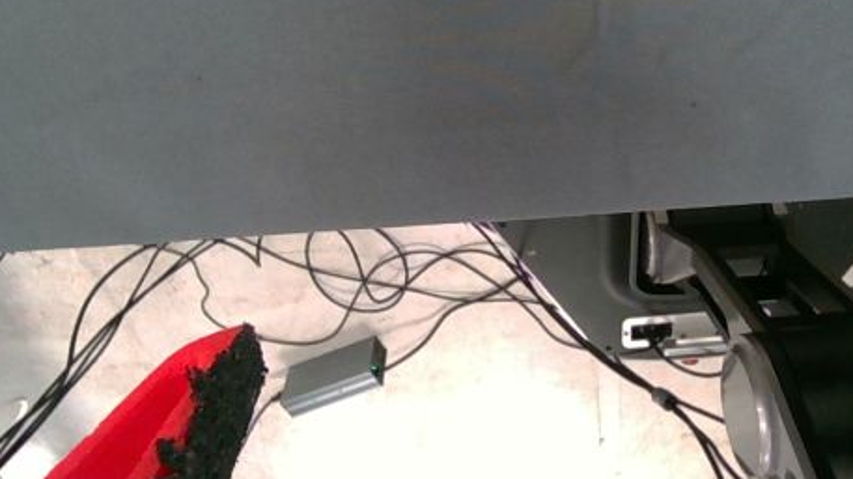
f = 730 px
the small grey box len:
0.22 meters
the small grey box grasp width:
0.09 meters
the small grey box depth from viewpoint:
1.41 meters
